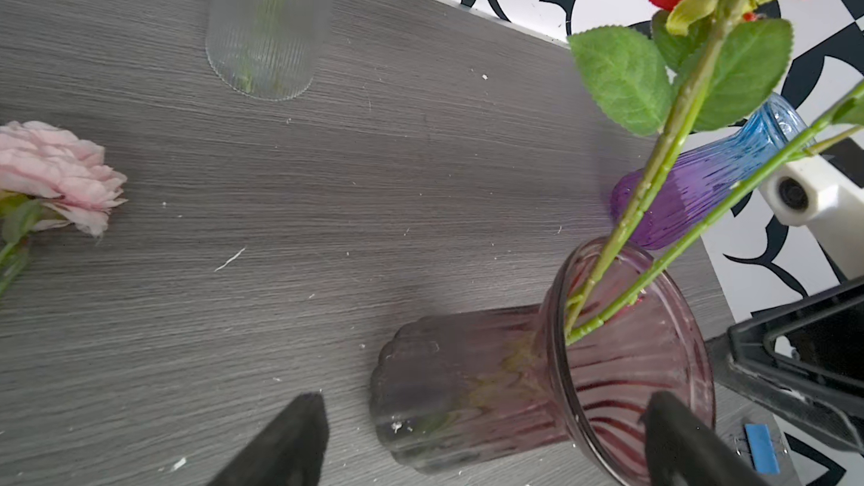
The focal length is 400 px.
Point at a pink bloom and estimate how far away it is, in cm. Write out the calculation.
Location: (28, 169)
Opposite edges: (21, 194), (43, 123)
Apparent size = √((43 - 21)² + (194 - 123)²) = 74 px
Physical size ≈ 3.9 cm
Depth = focal length · physical size / apparent size = 400 · 3.9 / 74 = 21.1 cm
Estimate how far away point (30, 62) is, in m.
0.273
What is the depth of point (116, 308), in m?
0.246
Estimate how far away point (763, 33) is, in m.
0.139
